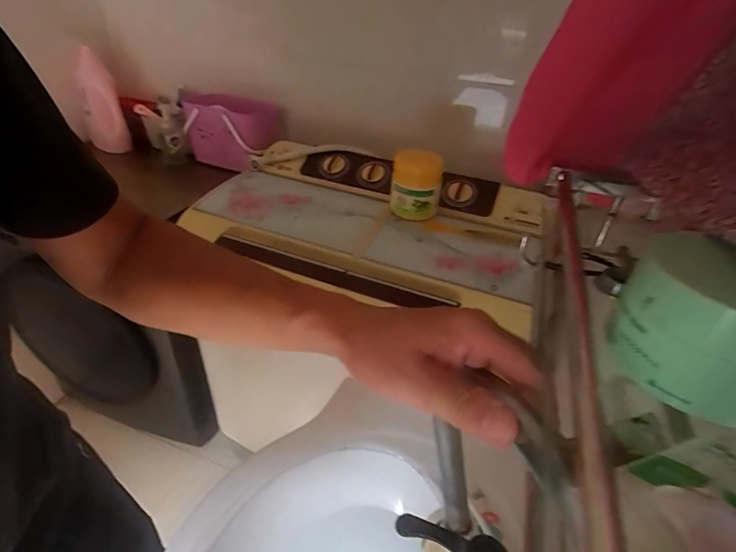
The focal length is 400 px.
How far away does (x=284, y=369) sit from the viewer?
1.046 meters

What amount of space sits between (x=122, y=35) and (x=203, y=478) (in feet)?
4.736

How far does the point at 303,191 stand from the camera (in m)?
1.049

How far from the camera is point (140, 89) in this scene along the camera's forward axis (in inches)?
52.38

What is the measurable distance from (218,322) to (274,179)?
833 millimetres

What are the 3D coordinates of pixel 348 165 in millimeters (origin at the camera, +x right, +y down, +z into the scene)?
(-52, -300, 1094)

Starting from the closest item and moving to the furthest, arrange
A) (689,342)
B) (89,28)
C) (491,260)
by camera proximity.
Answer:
1. (689,342)
2. (491,260)
3. (89,28)

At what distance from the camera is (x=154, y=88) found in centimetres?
134.4

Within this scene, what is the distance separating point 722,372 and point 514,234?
0.748 meters

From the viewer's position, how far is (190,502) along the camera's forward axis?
1280 millimetres

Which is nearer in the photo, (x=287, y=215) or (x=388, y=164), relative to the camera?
(x=287, y=215)

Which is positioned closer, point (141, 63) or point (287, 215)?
point (287, 215)

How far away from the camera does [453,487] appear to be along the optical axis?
0.349 m

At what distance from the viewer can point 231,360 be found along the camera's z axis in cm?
108.2

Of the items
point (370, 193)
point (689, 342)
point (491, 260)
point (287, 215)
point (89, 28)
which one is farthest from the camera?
point (89, 28)

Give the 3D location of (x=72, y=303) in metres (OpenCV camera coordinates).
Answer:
(-0.838, 0.077, 1.145)

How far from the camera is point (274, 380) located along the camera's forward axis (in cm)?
105.6

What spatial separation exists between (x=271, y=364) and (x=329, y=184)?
19.62 inches

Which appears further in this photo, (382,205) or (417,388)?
(382,205)

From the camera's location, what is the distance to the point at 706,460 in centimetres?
17.2

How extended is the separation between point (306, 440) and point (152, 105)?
4.058 feet

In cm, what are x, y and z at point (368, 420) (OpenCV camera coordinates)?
(0.1, 22.5, 63.0)

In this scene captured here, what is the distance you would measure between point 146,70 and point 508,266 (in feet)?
4.305
